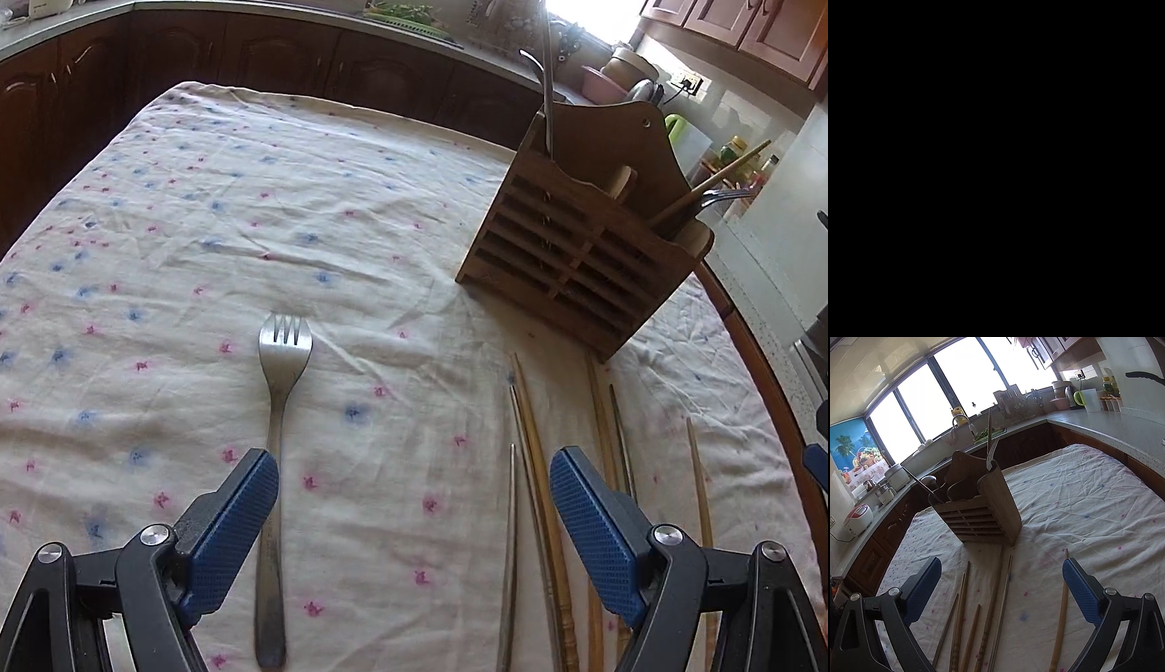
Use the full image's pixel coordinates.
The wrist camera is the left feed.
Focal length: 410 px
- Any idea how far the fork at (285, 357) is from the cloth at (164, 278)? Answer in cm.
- Approx. 10.0 cm.
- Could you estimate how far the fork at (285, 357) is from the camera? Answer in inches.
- Approx. 7.8 in.
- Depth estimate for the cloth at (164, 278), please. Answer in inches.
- Approx. 8.5 in.
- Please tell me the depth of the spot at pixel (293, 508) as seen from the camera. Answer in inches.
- Approx. 6.4 in.
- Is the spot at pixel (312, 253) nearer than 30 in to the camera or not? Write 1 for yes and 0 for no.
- 1
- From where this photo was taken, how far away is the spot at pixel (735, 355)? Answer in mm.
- Approx. 420 mm.
